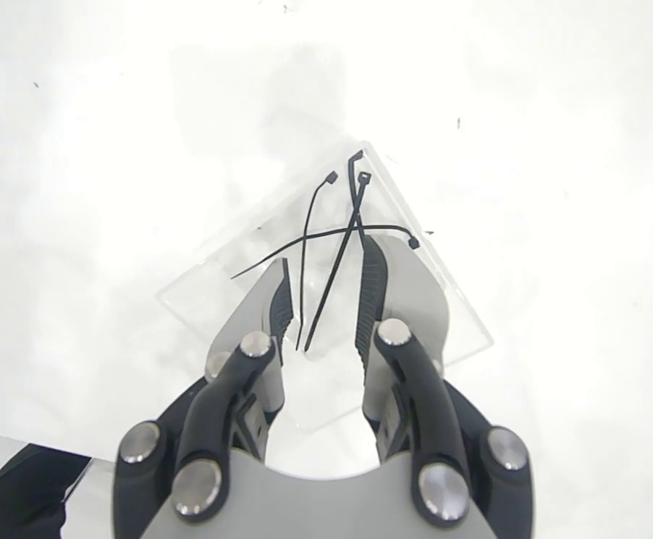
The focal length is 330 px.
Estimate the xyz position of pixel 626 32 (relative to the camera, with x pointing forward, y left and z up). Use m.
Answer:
(0.115, -0.109, 0.086)

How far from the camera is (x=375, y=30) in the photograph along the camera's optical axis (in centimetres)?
11.5

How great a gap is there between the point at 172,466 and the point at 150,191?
114mm

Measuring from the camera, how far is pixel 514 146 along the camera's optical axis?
0.133 metres

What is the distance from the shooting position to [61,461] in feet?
2.197

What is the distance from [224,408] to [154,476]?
0.056 ft

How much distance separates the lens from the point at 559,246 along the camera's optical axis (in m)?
0.154

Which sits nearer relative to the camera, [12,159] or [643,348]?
[12,159]

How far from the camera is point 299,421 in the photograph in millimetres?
213

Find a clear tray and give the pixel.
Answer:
(259, 242)

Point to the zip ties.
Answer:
(331, 279)

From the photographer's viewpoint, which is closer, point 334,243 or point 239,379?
point 239,379

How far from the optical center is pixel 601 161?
5.34 inches

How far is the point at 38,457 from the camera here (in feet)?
2.134

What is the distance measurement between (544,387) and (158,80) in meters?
0.253

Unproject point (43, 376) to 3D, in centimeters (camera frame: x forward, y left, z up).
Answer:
(19.2, 16.8, -6.3)

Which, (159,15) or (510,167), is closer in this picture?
(159,15)

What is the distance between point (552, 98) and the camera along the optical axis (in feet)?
0.409

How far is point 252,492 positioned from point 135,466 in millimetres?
27
